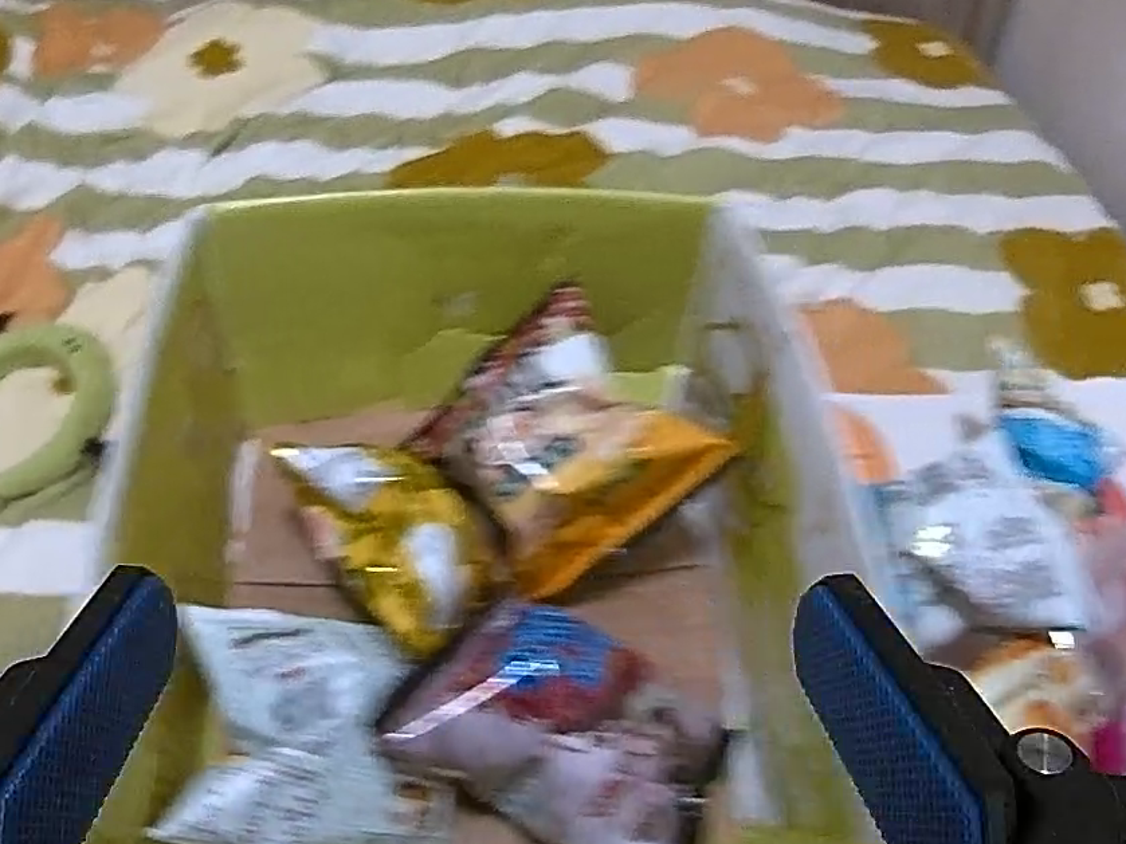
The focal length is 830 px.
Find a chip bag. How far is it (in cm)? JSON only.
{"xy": [573, 468], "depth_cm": 33.4}
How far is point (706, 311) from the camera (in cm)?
39.8
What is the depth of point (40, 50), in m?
1.005
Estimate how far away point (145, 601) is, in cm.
10.1
